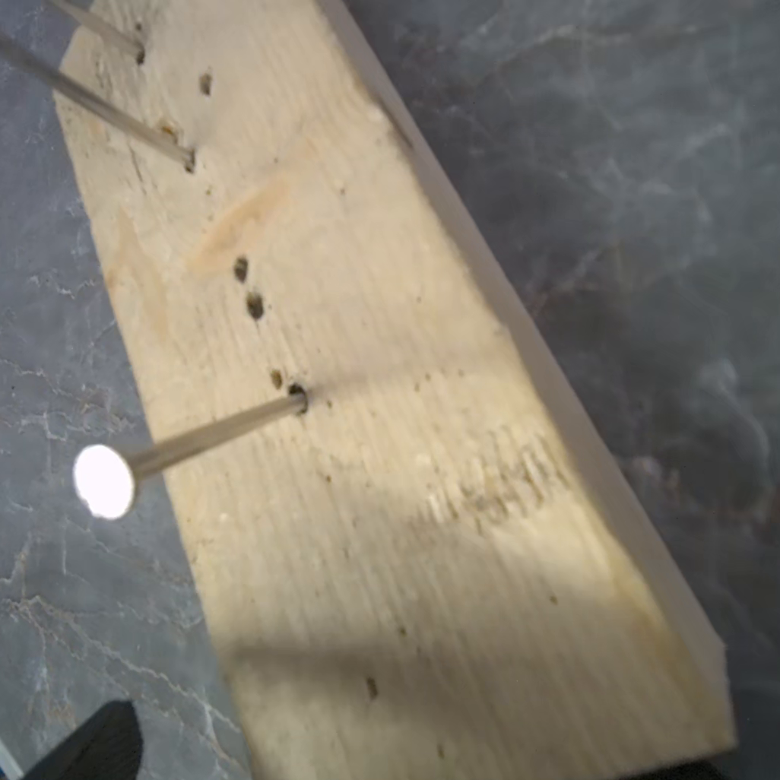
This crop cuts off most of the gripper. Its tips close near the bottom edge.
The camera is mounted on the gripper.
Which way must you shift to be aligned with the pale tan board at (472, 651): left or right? Right.
